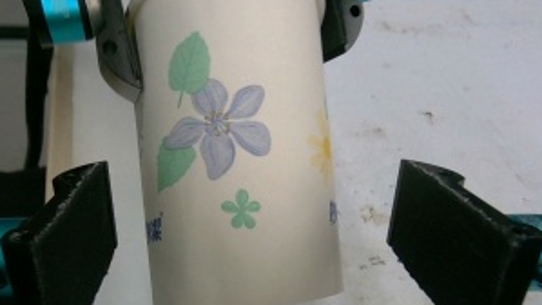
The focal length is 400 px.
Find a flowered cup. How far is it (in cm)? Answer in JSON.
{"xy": [232, 118], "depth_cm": 9.0}
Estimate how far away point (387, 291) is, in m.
0.210
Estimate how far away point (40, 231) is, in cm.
6.6
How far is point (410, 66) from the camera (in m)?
0.334
